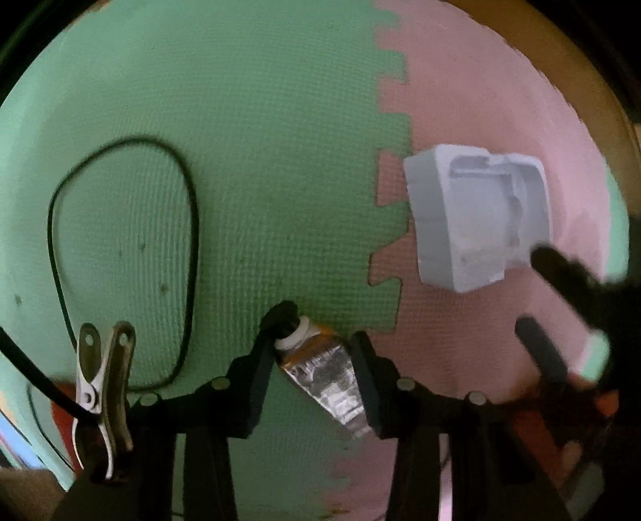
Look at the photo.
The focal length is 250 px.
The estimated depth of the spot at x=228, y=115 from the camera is 4.4 in.
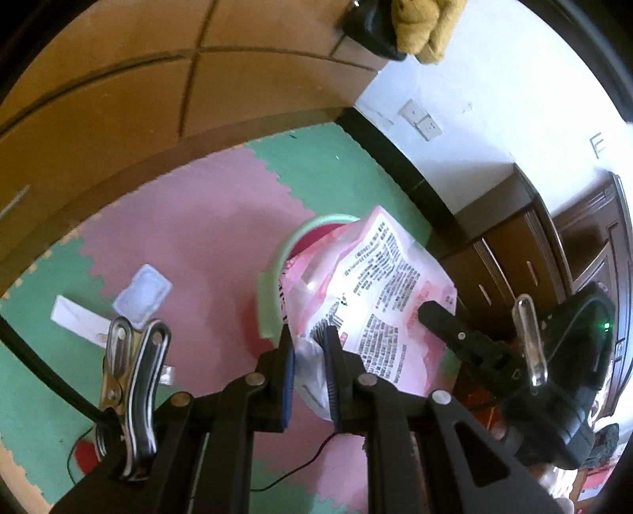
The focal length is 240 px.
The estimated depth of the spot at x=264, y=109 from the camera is 21.5 in.
